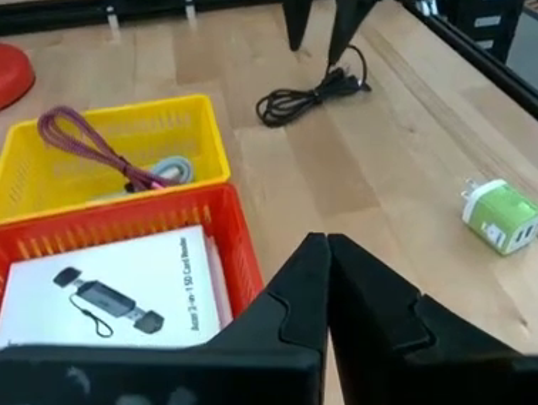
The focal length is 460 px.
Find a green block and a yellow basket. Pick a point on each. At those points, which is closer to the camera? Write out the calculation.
Green block: pixel (503, 214), depth ~ 29.9 cm
Yellow basket: pixel (47, 181), depth ~ 36.8 cm
Compare the depths: 29.9 < 36.8
Closer to the camera: green block
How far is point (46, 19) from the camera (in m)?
0.63
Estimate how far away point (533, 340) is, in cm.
26.0
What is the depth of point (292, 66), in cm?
53.0
